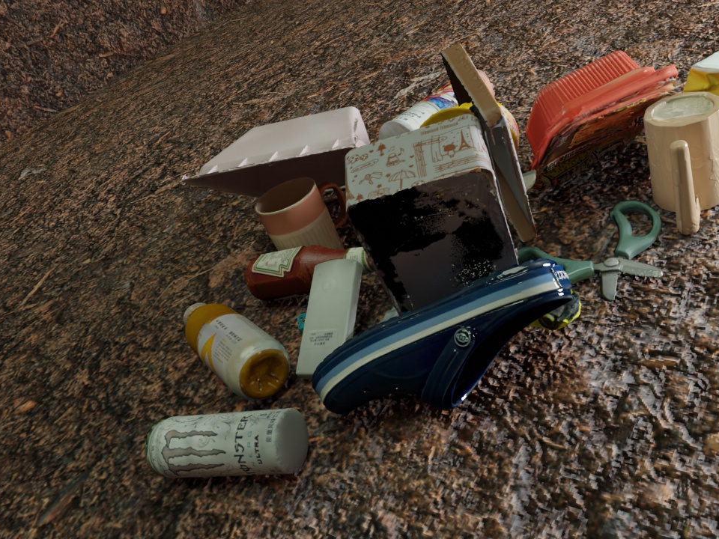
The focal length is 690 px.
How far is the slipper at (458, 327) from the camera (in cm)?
62.0
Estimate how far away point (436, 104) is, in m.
1.005
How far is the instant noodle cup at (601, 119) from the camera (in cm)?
80.7
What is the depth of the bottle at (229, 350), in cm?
76.6
